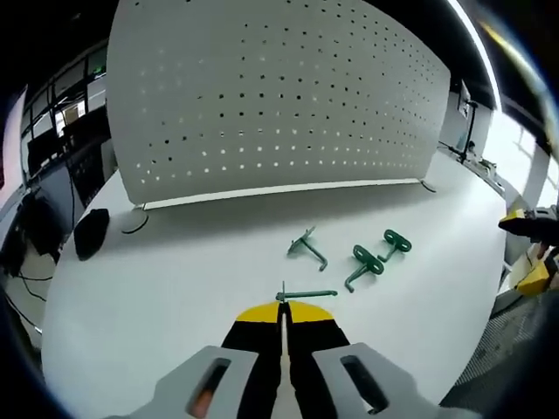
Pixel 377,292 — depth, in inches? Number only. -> 6.5
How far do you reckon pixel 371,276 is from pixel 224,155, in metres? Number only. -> 0.242
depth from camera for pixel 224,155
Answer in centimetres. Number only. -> 23.9
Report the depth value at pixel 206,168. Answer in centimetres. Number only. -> 24.2
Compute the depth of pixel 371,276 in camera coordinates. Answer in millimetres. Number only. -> 181
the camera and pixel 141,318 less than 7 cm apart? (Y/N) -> N
